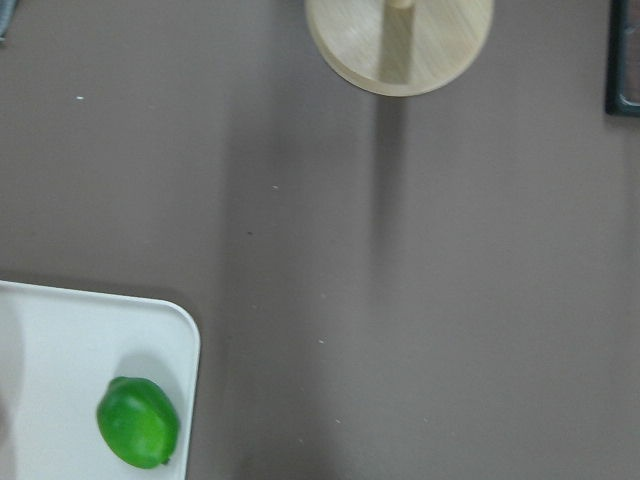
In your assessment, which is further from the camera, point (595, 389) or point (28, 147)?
point (28, 147)

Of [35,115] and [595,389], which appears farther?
[35,115]

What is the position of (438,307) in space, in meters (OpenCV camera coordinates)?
(0.094, 0.056, 0.373)

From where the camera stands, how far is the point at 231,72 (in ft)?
1.262

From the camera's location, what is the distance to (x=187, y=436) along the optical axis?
37.2 cm

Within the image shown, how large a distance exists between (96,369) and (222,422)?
0.113 meters

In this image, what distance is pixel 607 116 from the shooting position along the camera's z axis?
0.371 m

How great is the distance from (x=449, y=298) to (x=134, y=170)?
28.0cm

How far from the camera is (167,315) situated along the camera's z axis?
0.379m

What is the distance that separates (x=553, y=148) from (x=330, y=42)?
0.651 ft

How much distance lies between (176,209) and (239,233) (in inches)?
2.22

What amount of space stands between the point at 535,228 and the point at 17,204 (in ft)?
1.408

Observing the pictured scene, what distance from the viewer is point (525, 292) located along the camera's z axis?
0.370m

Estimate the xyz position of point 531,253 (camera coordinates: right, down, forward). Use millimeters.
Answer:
(169, 12, 371)

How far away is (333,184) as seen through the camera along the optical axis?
37.9 cm

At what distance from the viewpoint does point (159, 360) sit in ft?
1.243

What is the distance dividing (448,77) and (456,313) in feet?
0.621

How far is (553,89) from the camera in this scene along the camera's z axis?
37.3 cm

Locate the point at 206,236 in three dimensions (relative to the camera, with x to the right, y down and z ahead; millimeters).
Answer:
(-95, -2, 382)

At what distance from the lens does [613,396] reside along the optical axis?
365 mm
